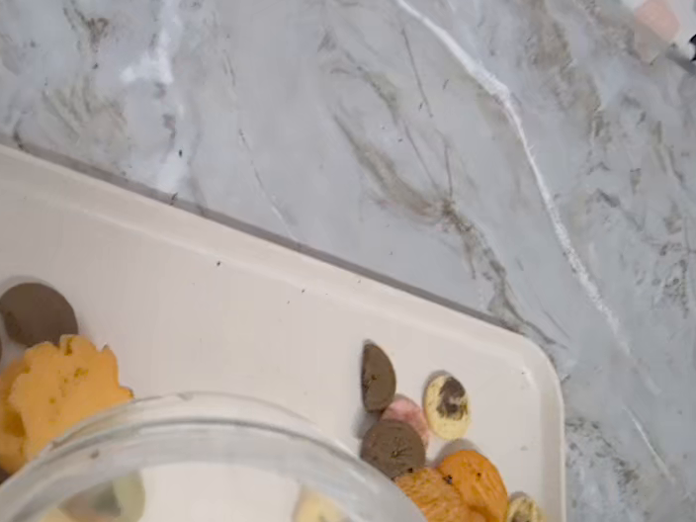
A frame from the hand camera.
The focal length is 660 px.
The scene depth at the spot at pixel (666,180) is 57 cm.
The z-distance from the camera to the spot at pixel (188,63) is 30 cm.
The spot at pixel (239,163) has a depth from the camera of 30 cm.
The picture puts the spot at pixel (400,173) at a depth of 38 cm.
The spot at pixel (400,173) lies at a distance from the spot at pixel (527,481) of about 17 cm.
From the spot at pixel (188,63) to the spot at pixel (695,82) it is 49 cm.
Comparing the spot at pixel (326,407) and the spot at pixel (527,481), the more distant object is the spot at pixel (527,481).
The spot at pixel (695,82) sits 64 cm from the camera.
